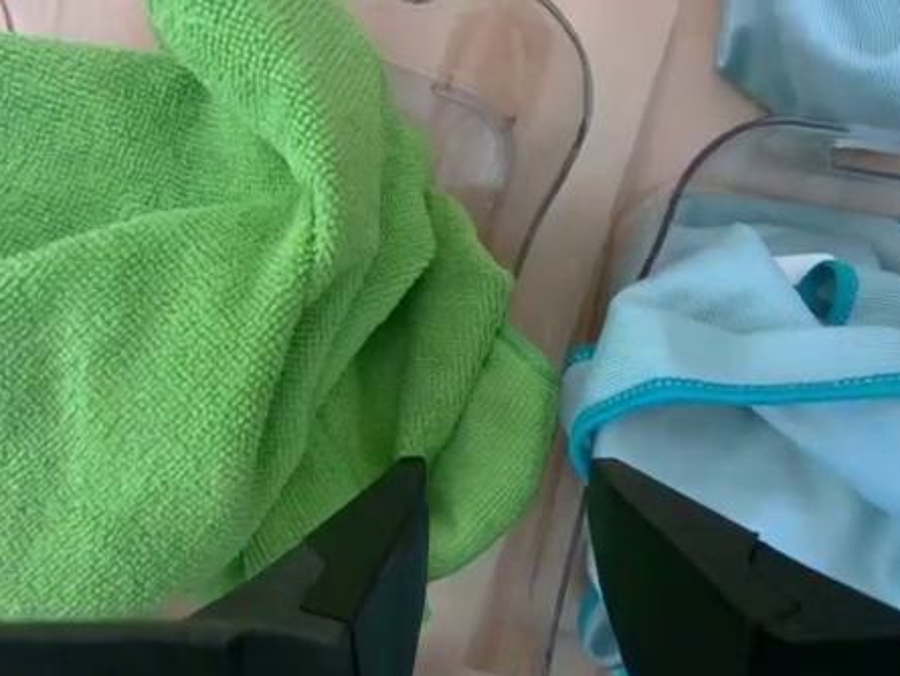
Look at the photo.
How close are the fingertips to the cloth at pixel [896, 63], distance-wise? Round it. 19cm
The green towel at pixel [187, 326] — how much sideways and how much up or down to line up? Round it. 7cm left and 1cm up
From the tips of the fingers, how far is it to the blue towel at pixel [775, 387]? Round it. 9cm
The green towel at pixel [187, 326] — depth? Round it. 15cm
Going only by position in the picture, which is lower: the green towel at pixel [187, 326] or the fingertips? the fingertips
